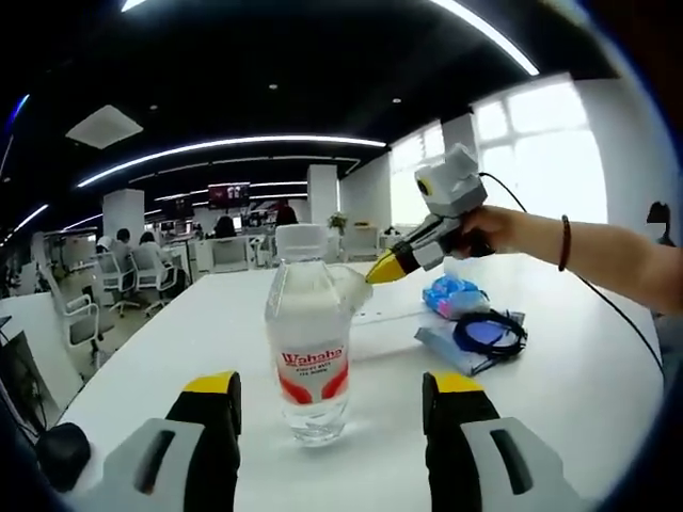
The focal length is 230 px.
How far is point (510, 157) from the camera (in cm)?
183.7
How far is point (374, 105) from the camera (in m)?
2.992
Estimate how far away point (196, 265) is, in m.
3.035
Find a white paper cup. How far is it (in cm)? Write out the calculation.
Location: (350, 290)
Opposite edges: (339, 265), (363, 304)
Span in the image = √((363 − 339)² + (304 − 265)²) = 46 px
Real span ≈ 6.0 cm
Distance = focal length × real span / span in the image = 230 × 6.0 / 46 = 30.0 cm
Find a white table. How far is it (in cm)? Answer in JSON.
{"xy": [160, 341], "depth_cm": 29.8}
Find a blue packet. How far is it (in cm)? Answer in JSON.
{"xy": [454, 297], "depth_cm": 35.5}
